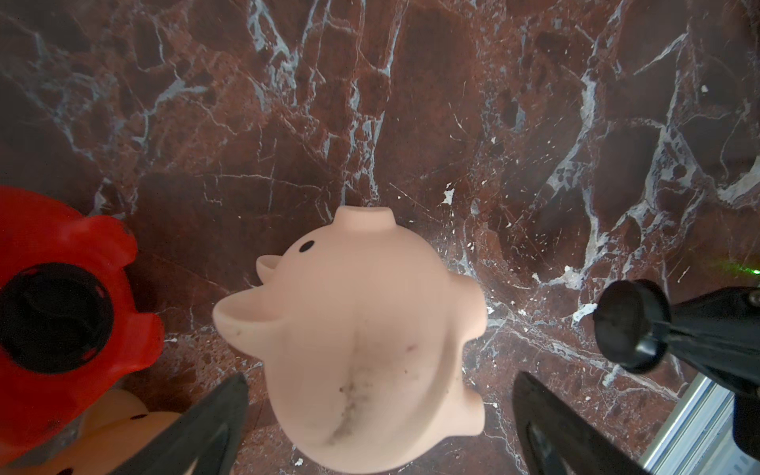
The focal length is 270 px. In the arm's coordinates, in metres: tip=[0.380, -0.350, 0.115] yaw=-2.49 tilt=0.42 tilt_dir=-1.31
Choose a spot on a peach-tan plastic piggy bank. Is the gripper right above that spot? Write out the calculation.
Peach-tan plastic piggy bank: at (357, 322)
Spot straight below the gripper: (378, 385)
Gap right in the picture ≈ -0.007 m
Gap up in the picture ≈ 0.020 m
Picture right, in the arm's axes = (cos(yaw), sin(yaw)) = (cos(-2.49), sin(-2.49)) = (-0.795, -0.606)
Picture up, in the arm's axes = (-sin(yaw), cos(yaw)) = (0.606, -0.795)
Move = gap right × picture right + gap up × picture up = -0.007 × (-0.795, -0.606) + 0.020 × (0.606, -0.795) = (0.018, -0.012) m
Target = tip + move = (0.380, -0.350) + (0.018, -0.012) = (0.398, -0.362) m
Distance to move = √(0.018² + (-0.012)²) = 0.022 m
Lined up (within 0.02 m)? 0.022 ≥ 0.02, so no
